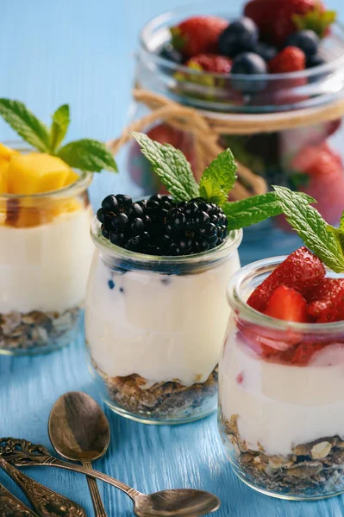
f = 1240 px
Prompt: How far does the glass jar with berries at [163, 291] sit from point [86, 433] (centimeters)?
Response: The 3D distance between point [86, 433] and the glass jar with berries at [163, 291] comes to 7.6 centimeters.

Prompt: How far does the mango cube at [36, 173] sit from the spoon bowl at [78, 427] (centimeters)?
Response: The 3D distance between the spoon bowl at [78, 427] and the mango cube at [36, 173] comes to 12.4 centimeters.

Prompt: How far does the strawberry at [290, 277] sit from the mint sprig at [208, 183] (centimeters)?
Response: The 3D distance between the mint sprig at [208, 183] and the strawberry at [290, 277] comes to 6.9 centimeters.

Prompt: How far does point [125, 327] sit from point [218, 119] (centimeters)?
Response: The 3D distance between point [218, 119] and point [125, 327] comes to 19.7 centimeters.

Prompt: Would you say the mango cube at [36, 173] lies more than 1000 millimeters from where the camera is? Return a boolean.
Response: False

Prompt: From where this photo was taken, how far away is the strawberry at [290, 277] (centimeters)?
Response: The strawberry at [290, 277] lies at roughly 50.6 centimeters from the camera.

